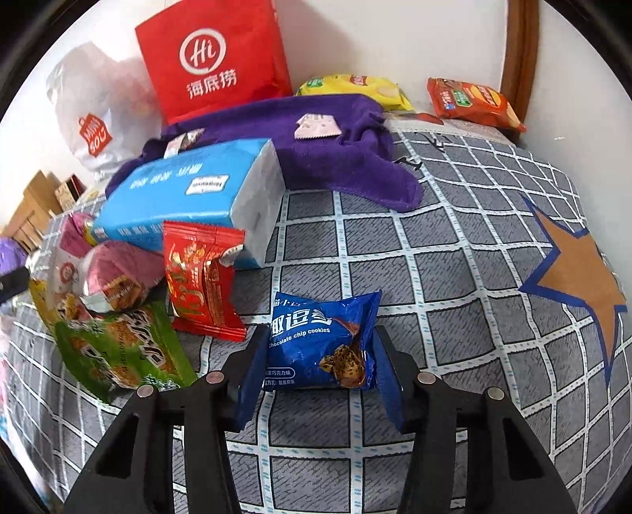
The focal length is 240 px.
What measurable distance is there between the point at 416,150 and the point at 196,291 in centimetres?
24.3

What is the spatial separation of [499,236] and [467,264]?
0.167 feet

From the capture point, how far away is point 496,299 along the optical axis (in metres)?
0.123

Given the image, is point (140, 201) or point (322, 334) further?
point (140, 201)

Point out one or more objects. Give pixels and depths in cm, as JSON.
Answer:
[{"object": "blue cookie pack", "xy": [322, 342], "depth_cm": 10.5}]

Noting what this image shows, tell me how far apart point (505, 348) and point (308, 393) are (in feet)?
0.363

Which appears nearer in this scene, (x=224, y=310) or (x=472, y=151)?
(x=224, y=310)

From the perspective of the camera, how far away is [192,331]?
0.134 metres

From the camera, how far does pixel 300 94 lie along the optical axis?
31.5 cm

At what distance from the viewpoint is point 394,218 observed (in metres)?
0.175

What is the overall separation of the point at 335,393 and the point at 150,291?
6.06 inches

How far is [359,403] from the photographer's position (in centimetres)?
10.2

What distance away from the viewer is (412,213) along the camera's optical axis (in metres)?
0.175

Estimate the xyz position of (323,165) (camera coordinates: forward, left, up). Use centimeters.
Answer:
(18.0, -0.2, 8.2)

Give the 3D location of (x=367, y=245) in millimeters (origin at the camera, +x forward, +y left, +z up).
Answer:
(163, -31, 16)

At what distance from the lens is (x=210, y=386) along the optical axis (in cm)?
7.0

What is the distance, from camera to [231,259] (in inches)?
4.87

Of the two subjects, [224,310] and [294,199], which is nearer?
[224,310]
